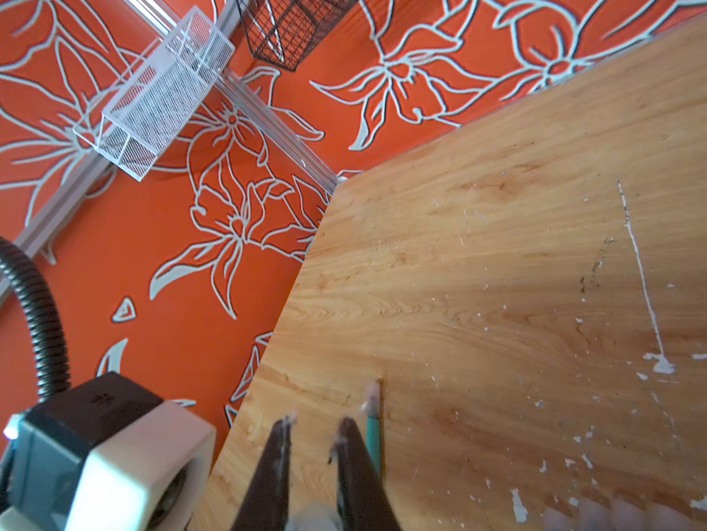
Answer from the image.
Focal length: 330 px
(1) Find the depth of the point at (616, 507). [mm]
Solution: 237 millimetres
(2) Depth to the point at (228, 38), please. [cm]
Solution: 56.4 centimetres
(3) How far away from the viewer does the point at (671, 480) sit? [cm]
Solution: 23.4 centimetres
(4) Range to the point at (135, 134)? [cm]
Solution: 42.0 centimetres
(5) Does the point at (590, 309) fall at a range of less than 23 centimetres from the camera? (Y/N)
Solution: N
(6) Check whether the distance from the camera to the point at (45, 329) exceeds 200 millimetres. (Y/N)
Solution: N
